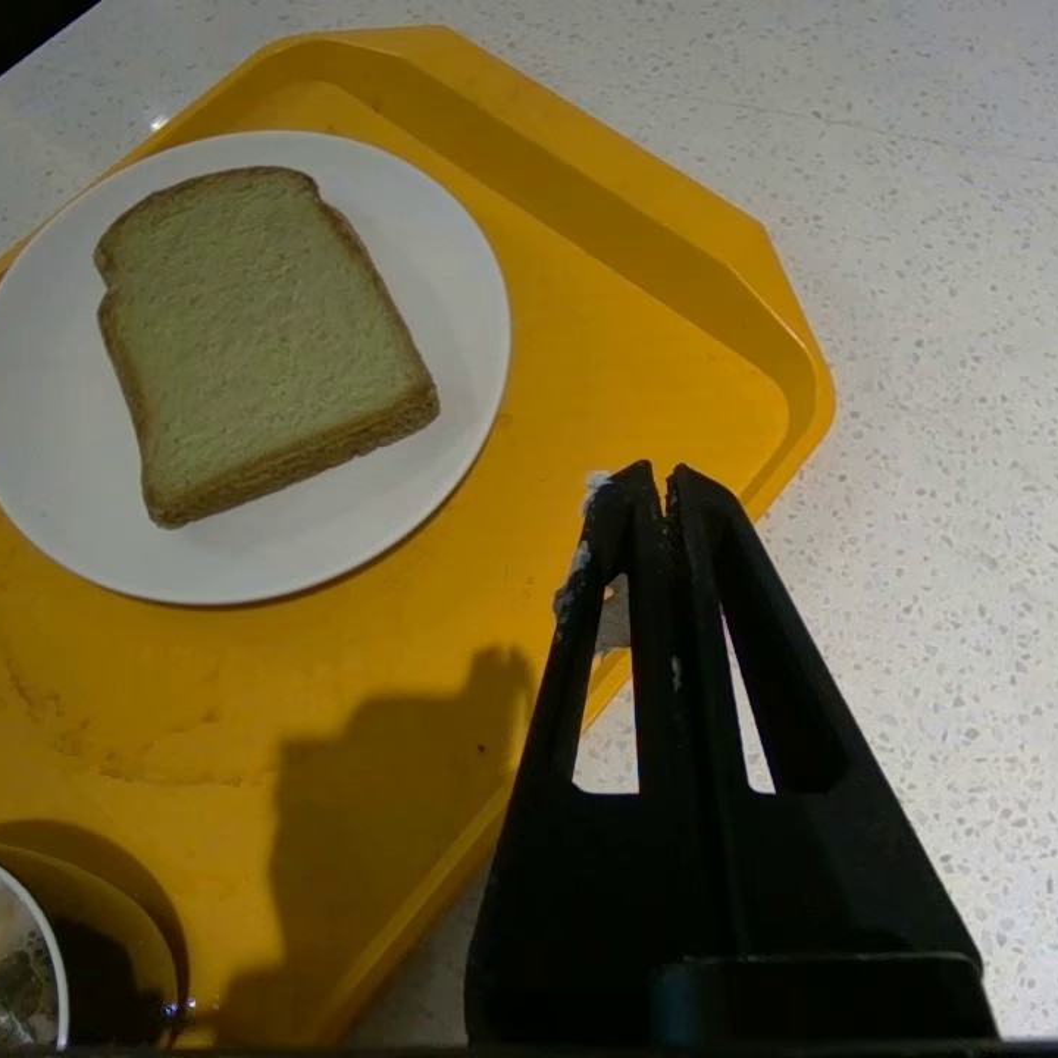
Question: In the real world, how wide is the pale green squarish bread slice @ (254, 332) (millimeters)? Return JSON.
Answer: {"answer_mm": 103}

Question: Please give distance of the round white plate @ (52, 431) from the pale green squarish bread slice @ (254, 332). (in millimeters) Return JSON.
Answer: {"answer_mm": 89}

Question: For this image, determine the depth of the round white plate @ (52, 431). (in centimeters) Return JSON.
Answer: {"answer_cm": 36.7}

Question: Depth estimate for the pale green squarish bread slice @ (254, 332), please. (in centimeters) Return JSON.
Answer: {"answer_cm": 36.1}

